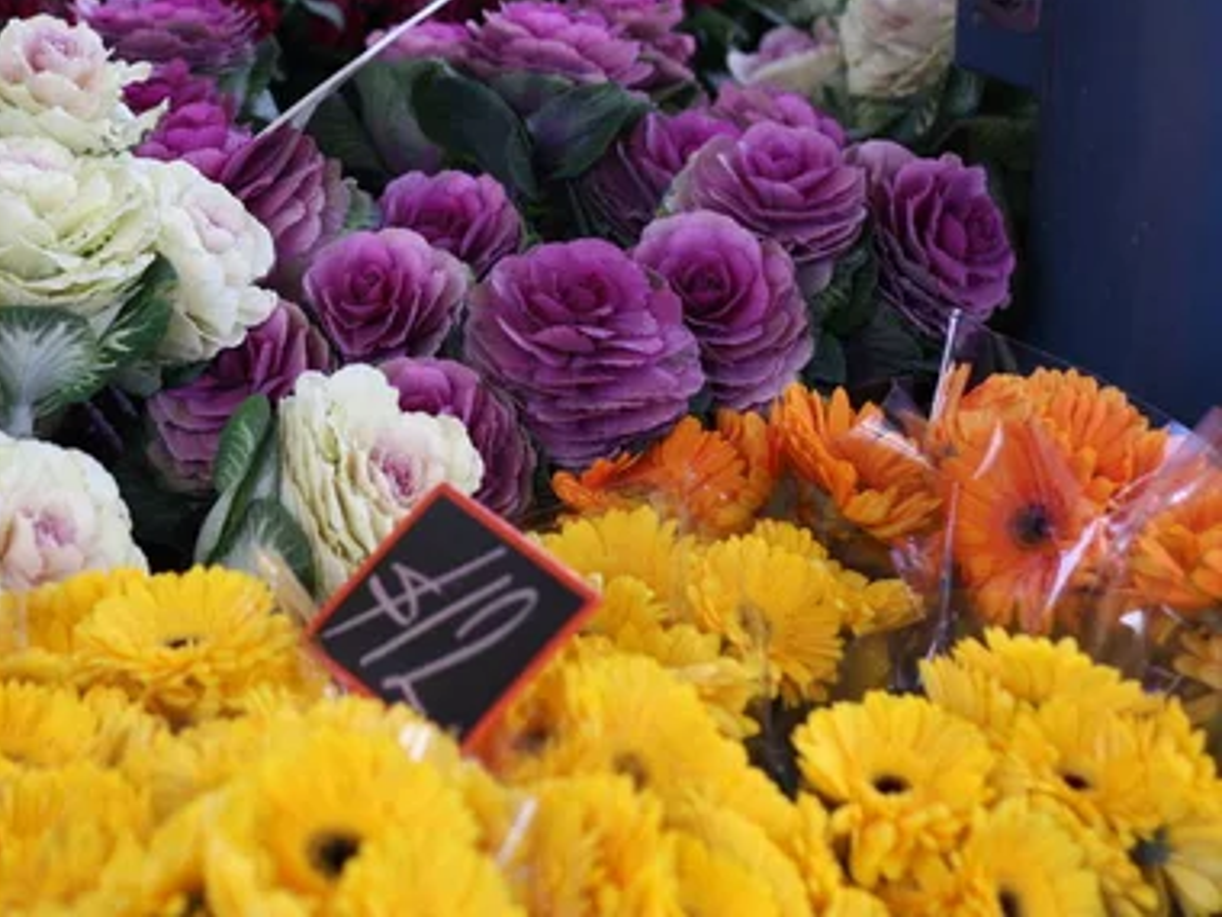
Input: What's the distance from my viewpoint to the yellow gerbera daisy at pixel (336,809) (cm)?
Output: 110.6 cm
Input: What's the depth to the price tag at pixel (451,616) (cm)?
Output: 126.0 cm
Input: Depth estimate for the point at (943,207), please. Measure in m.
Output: 1.786 m
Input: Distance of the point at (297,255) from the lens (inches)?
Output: 67.5 in
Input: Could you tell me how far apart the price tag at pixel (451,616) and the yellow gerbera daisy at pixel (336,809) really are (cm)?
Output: 16.8 cm
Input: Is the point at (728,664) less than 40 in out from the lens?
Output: no
